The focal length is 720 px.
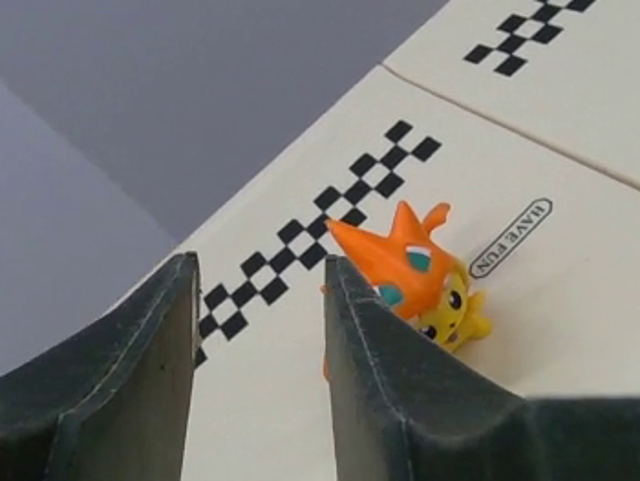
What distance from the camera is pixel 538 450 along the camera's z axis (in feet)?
0.11

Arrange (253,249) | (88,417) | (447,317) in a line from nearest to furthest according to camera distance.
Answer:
1. (88,417)
2. (447,317)
3. (253,249)

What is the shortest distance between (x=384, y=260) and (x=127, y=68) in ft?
1.60

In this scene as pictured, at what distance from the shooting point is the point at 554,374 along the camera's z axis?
0.769ft

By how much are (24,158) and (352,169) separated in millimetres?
409

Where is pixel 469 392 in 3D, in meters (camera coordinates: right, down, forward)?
(0.016, 0.017, 0.081)

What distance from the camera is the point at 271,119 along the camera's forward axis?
69.7 cm

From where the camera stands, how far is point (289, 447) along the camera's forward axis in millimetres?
276

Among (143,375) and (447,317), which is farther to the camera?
(447,317)

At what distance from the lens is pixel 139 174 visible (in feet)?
2.33

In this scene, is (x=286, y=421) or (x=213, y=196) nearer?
(x=286, y=421)

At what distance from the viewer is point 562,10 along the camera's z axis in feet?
1.15

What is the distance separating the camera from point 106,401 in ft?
0.25

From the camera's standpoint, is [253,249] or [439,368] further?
[253,249]

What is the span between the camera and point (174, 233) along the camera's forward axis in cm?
76.3

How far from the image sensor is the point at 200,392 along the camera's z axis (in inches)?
12.62

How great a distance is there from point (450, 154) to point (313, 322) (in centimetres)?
9.9

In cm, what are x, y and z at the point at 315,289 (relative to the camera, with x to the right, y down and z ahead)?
(-0.2, 2.1, 32.3)

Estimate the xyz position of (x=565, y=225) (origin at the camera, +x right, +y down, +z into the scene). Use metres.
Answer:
(0.091, -0.006, 0.269)

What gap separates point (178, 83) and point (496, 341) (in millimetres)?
479

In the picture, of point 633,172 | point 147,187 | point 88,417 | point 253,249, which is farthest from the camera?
point 147,187

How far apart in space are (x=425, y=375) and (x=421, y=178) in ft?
0.82

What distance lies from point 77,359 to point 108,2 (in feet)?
1.88
